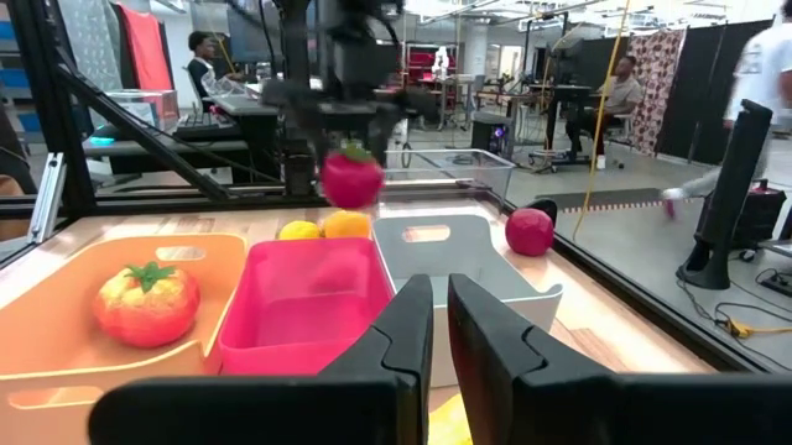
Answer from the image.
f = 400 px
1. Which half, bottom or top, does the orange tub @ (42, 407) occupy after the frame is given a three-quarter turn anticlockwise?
top
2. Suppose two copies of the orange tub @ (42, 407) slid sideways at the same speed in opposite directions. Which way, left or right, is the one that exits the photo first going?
left
